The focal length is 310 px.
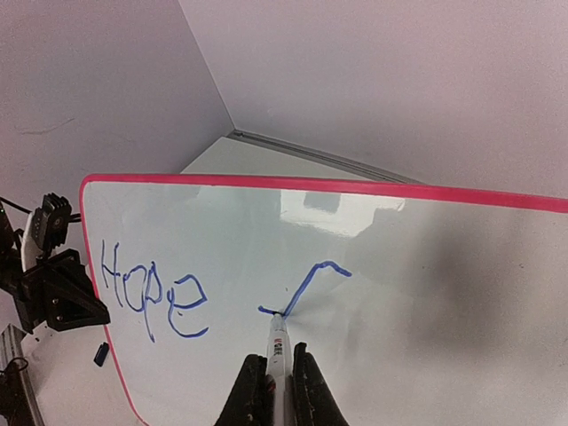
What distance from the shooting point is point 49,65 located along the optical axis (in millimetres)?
402

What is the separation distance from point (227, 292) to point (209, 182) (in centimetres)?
6.5

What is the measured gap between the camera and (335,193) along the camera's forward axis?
0.136 m

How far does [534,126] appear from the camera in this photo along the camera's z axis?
0.275m

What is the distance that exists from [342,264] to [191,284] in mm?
101

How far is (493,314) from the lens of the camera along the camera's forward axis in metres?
0.112

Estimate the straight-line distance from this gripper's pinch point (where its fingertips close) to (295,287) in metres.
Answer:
0.062

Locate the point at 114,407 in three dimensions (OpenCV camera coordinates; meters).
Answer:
(-0.240, 0.286, 0.341)

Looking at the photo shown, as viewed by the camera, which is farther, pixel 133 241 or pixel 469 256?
pixel 133 241

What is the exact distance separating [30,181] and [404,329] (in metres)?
0.633

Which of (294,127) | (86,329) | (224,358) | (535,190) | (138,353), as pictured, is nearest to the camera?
(224,358)

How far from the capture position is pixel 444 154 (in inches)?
16.26

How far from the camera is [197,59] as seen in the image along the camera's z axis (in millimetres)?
620

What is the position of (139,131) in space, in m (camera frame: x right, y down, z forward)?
(-0.294, -0.174, 0.592)

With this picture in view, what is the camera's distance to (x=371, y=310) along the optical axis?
5.46 inches

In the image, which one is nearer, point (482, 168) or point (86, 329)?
point (482, 168)

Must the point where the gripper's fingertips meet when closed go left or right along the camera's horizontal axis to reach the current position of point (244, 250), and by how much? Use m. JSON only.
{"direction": "left", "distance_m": 0.020}

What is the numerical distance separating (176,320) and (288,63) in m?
0.453

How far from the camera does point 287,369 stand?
8.2 centimetres

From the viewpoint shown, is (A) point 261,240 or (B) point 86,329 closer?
(A) point 261,240

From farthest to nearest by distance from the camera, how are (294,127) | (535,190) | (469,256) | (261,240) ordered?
1. (294,127)
2. (535,190)
3. (261,240)
4. (469,256)

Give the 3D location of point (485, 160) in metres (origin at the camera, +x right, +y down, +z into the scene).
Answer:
(0.296, -0.076, 0.362)

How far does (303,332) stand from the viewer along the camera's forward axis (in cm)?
15.8

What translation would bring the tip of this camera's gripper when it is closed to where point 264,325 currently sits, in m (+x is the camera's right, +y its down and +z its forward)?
(-0.010, 0.014, 0.076)

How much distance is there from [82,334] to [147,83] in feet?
1.677

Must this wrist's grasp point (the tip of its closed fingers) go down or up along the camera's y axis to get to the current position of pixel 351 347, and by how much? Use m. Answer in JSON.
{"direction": "down", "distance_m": 0.019}

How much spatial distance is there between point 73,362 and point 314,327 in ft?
1.647
